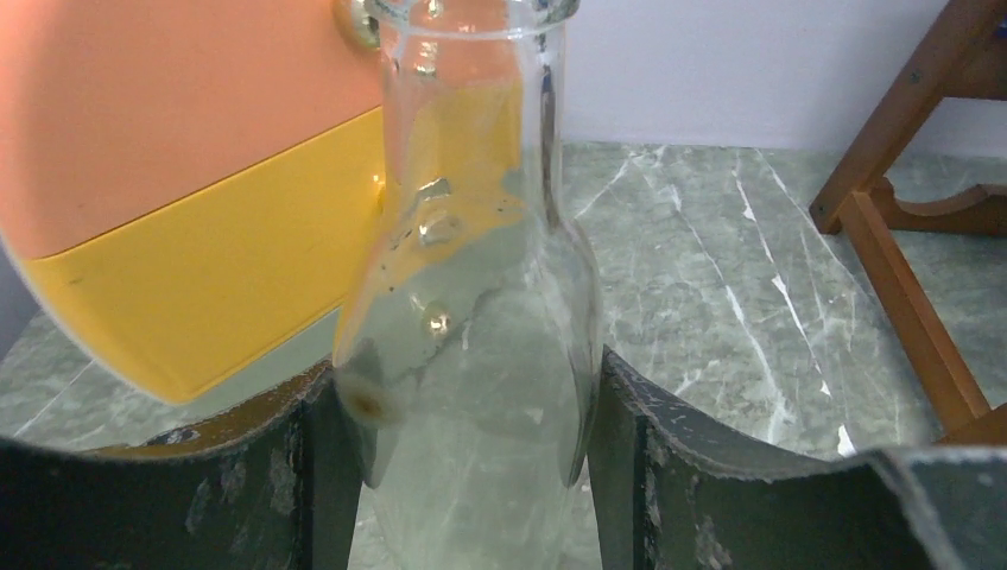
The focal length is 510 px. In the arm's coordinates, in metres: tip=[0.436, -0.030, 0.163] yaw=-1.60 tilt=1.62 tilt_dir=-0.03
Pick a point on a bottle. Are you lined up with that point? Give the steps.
Bottle: pixel (467, 355)
Going straight down, the gripper lands at: (478, 519)
Offset right in the picture ≈ -0.001 m
Offset up in the picture ≈ -0.033 m (as if seen from straight overhead; perspective puts the point's pixel above the landing spot)
Picture right, in the arm's axes = (cos(yaw), sin(yaw)) = (cos(-1.60), sin(-1.60)) = (-0.029, -1.000)
Picture up, in the arm's axes = (-sin(yaw), cos(yaw)) = (1.000, -0.029)
Move = offset right × picture right + offset up × picture up = -0.001 × (-0.029, -1.000) + (-0.033) × (1.000, -0.029) = (-0.033, 0.002) m
Goal = tip + move = (0.436, -0.030) + (-0.033, 0.002) = (0.403, -0.028) m
Distance to move = √((-0.033)² + 0.002²) = 0.033 m
Lined up (within 0.02 m)? 0.033 ≥ 0.02, so no
